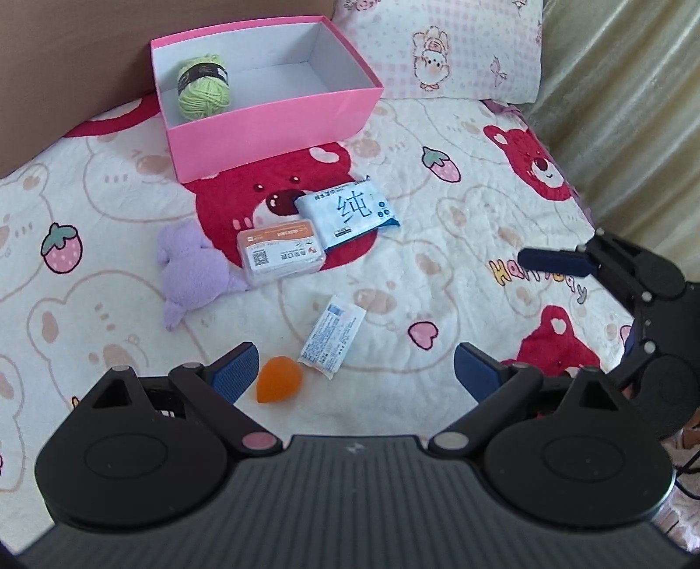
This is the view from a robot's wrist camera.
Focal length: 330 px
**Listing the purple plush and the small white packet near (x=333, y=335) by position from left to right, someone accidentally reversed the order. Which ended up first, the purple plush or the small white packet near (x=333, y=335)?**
The small white packet.

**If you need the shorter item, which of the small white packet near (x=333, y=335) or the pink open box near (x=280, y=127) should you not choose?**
The pink open box.

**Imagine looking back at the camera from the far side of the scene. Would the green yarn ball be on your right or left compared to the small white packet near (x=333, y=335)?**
Right.

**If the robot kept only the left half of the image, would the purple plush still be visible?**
Yes.

